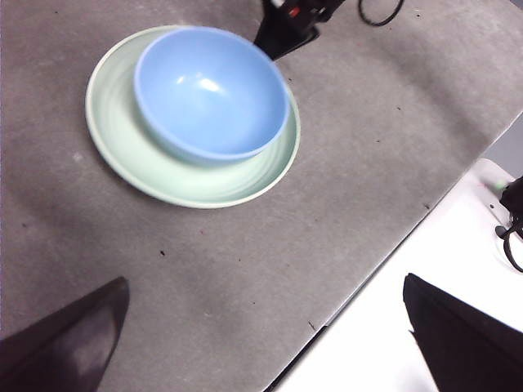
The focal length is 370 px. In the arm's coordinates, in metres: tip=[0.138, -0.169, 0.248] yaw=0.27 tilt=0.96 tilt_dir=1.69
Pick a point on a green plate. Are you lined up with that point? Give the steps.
Green plate: pixel (175, 181)
Where the gripper would land if lowered vertically: (211, 381)
Offset right in the image ≈ -0.054 m
Offset up in the image ≈ 0.176 m
Image right, in the arm's axes = (cos(yaw), sin(yaw)) = (cos(0.27), sin(0.27)) = (0.964, 0.267)
Image up, in the arm's axes = (-sin(yaw), cos(yaw)) = (-0.267, 0.964)
Move = offset right × image right + offset up × image up = -0.054 × (0.964, 0.267) + 0.176 × (-0.267, 0.964) = (-0.099, 0.155) m
New position = tip + move = (0.138, -0.169) + (-0.099, 0.155) = (0.039, -0.014) m
Length of the move = √((-0.099)² + 0.155²) = 0.184 m
Lined up (within 0.02 m)? 0.184 ≥ 0.02, so no
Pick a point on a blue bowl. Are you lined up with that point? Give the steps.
Blue bowl: pixel (211, 93)
Where the gripper would land if lowered vertically: (211, 381)
Offset right in the image ≈ -0.029 m
Offset up in the image ≈ 0.285 m
Image right, in the arm's axes = (cos(yaw), sin(yaw)) = (cos(0.27), sin(0.27)) = (0.964, 0.267)
Image up, in the arm's axes = (-sin(yaw), cos(yaw)) = (-0.267, 0.964)
Move = offset right × image right + offset up × image up = -0.029 × (0.964, 0.267) + 0.285 × (-0.267, 0.964) = (-0.104, 0.267) m
New position = tip + move = (0.138, -0.169) + (-0.104, 0.267) = (0.034, 0.098) m
Length of the move = √((-0.104)² + 0.267²) = 0.287 m
Lined up (within 0.02 m)? 0.287 ≥ 0.02, so no
